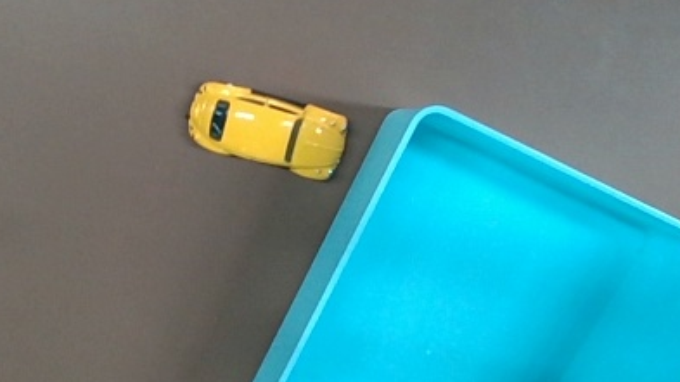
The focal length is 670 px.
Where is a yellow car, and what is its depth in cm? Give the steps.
Position in the image: (234, 120)
Edges: (190, 108), (341, 150)
Span in the image = sqrt((341 - 190)^2 + (150 - 108)^2) = 157 px
Real span: about 10.4 cm
Depth = focal length * real span / span in the image = 670 * 10.4 / 157 = 44.4 cm
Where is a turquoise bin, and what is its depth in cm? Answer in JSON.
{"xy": [500, 318], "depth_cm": 50.7}
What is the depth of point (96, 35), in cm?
44.6
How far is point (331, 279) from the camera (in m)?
0.374
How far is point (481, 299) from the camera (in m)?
0.503
